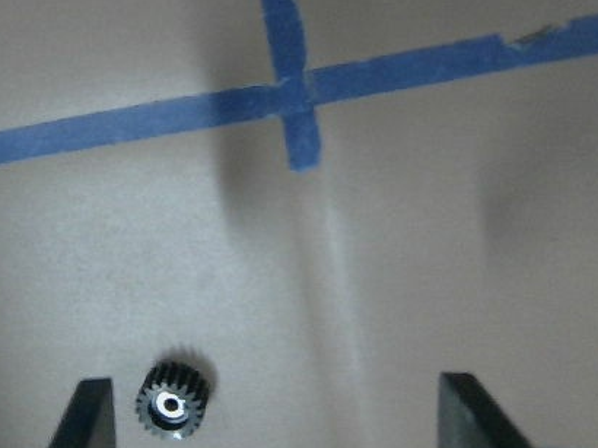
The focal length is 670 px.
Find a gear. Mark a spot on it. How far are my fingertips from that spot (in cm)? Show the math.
Where the fingertips would meet: at (274, 409), depth ≈ 16.0 cm
Gear: at (172, 393), depth ≈ 21.1 cm
Ahead = object depth - fingertip depth = 21.1 - 16.0 = 5.1 cm
Right of the fingertips ≈ -2.8 cm
Down from the fingertips ≈ 1.4 cm
Distance = √(ahead² + right² + down²) = √(5.1² + (-2.8)² + 1.4²) = 6.0 cm
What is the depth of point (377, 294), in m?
0.200
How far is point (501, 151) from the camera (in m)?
0.184
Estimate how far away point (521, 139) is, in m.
0.182
